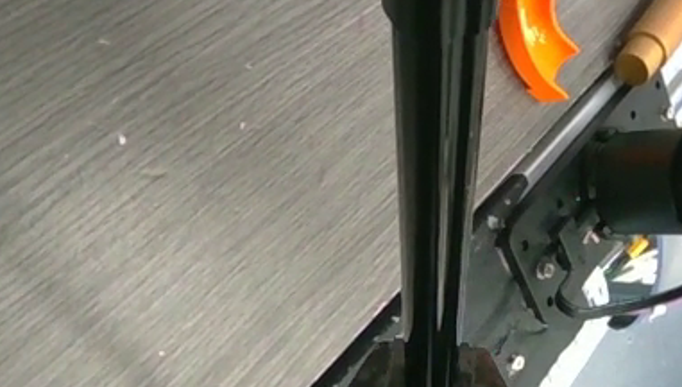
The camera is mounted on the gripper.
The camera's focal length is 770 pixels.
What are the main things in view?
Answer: Grey surface, black post, curved orange piece, wooden rod, black bracket, cable
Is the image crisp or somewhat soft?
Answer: Somewhat soft
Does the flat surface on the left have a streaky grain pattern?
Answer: Yes, it does
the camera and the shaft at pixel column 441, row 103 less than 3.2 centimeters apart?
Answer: No.
